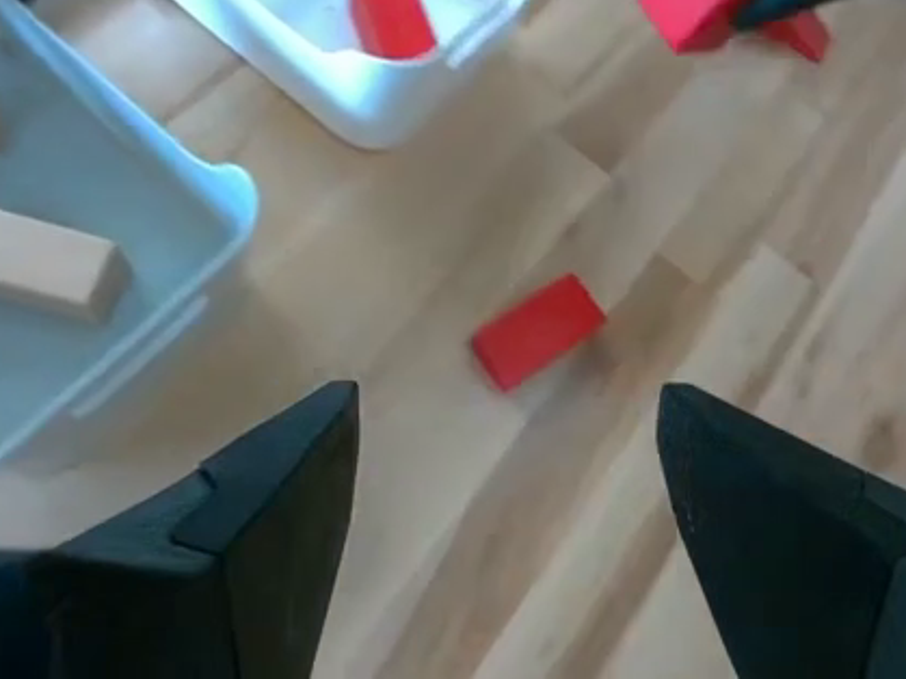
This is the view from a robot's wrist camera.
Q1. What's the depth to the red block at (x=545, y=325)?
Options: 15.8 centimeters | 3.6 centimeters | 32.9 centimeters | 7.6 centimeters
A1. 32.9 centimeters

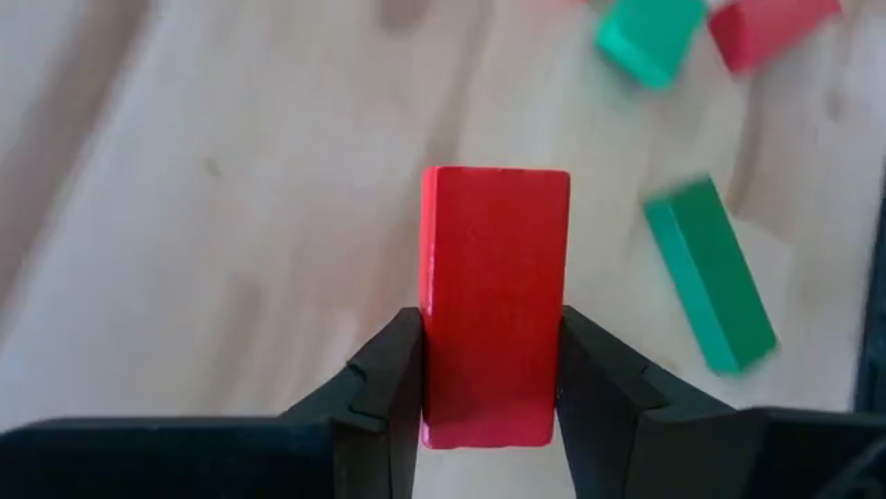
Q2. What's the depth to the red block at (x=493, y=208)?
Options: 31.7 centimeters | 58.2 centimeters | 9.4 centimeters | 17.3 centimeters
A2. 9.4 centimeters

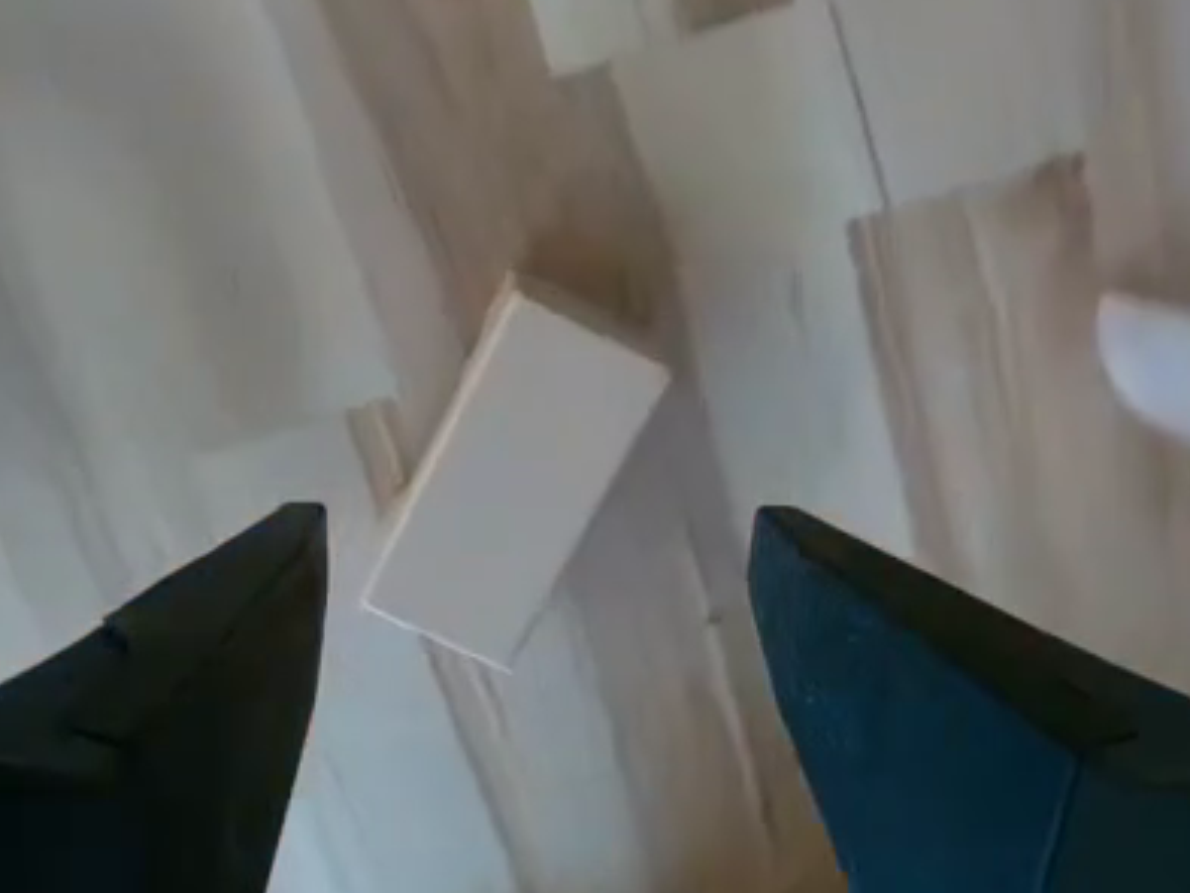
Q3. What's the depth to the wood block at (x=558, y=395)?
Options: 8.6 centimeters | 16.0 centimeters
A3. 16.0 centimeters

